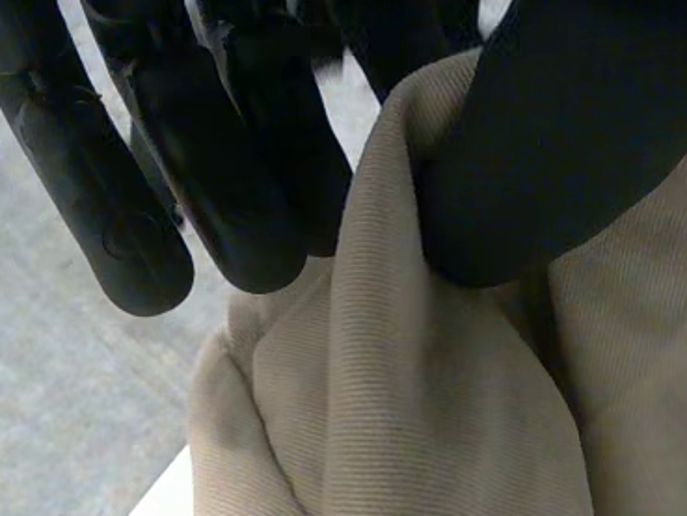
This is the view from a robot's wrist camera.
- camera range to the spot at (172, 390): 28.5 in.
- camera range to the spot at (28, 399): 26.0 in.
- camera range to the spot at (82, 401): 26.8 in.
